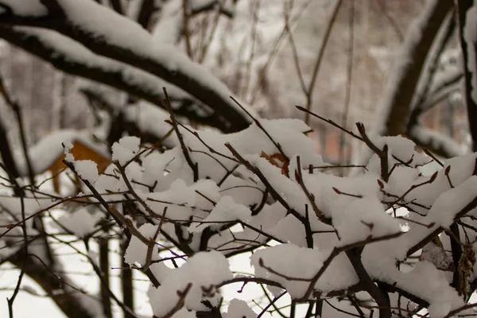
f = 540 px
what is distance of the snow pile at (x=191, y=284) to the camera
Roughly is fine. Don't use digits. fifty-five centimetres
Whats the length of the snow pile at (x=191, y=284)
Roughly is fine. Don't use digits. ten centimetres
